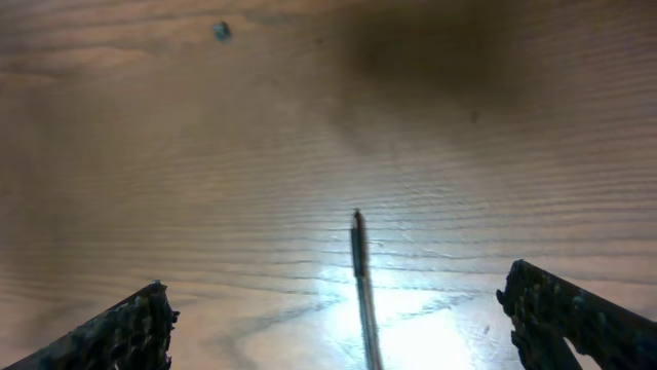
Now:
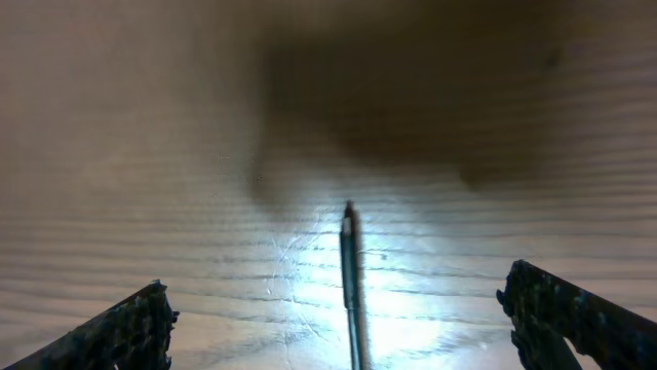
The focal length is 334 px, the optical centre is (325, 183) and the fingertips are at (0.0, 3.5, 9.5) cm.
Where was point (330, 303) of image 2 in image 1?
[347, 279]
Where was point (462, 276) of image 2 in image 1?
[433, 257]
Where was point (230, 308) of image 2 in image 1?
[279, 285]
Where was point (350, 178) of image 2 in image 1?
[356, 193]
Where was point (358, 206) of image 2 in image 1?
[362, 211]
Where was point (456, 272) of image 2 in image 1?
[429, 254]
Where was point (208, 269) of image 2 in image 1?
[265, 257]
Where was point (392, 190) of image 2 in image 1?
[384, 200]
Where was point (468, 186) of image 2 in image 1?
[433, 196]
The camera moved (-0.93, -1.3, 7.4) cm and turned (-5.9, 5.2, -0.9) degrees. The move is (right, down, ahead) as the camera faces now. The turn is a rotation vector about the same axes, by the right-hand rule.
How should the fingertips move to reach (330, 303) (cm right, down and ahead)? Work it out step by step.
In image 1: (347, 279)
Lens distortion: small
Corrected for the turn = (347, 279) rotated by (5.9, -5.2, 0.9) degrees = (315, 243)
Shift in y = 243 - 303 = -60 px
Pixels from centre = 243 - 183 = 60 px
Depth = (focal length · move down - pixels from centre · move ahead) / shift = (334 · (-1.3) - 60 · 7.4) / (-60) = (-434.2 - 444) / (-60) = -878.2 / (-60) = 14.6 cm
Right of the camera = (x - centre x) · depth / focal length = (330 - 325) · 14.6 / 334 = 0.2 cm
Down from the camera = (y - centre y) · depth / focal length = (303 - 183) · 14.6 / 334 = 5.2 cm
From the fingertips = (right, down, depth) - fingertips = (0.2, 5.2, 14.6) - (0.0, 3.5, 9.5) = (0.2, 1.7, 5.1) cm
Is that point where the fingertips would close? no
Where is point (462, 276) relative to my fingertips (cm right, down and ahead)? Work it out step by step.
In image 1: (433, 257)
Lens distortion: small
Corrected for the turn = (433, 257) rotated by (5.9, -5.2, 0.9) degrees = (398, 222)
Shift in x = 398 - 462 = -64 px
Pixels from centre = 398 - 325 = 73 px
Depth = (focal length · move right - pixels from centre · move ahead) / shift = (334 · (-0.93) - 73 · 7.4) / (-64) = (-310.62 - 540.2) / (-64) = -850.82 / (-64) = 13.3 cm
Right of the camera = (x - centre x) · depth / focal length = (462 - 325) · 13.3 / 334 = 5.5 cm
Down from the camera = (y - centre y) · depth / focal length = (276 - 183) · 13.3 / 334 = 3.7 cm
From the fingertips = (right, down, depth) - fingertips = (5.5, 3.7, 13.3) - (0.0, 3.5, 9.5) = (5.5, 0.2, 3.8) cm
Is that point where the fingertips would close? no
